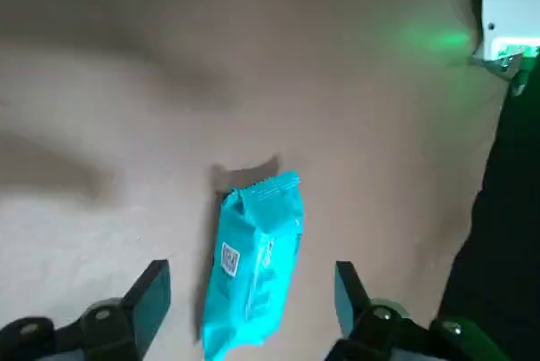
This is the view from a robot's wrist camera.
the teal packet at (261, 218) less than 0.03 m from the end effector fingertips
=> no
